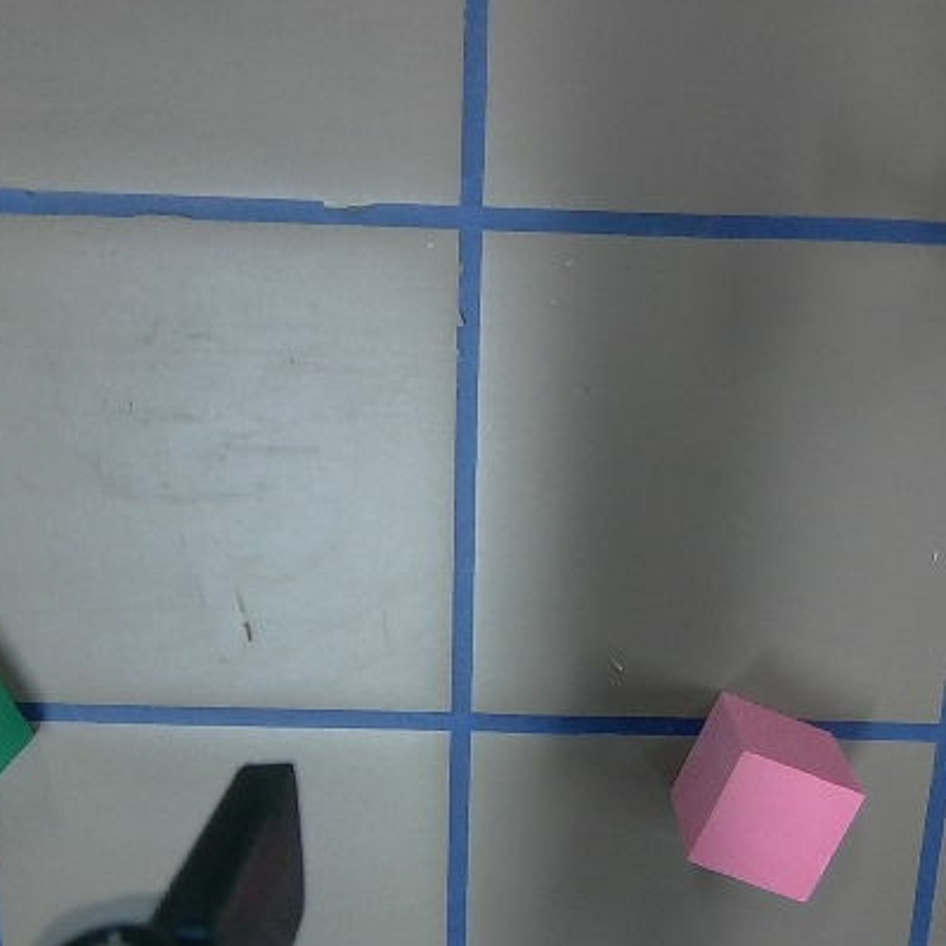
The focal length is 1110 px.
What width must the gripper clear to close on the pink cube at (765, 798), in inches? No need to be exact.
3 inches

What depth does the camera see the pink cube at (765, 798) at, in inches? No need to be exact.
19 inches

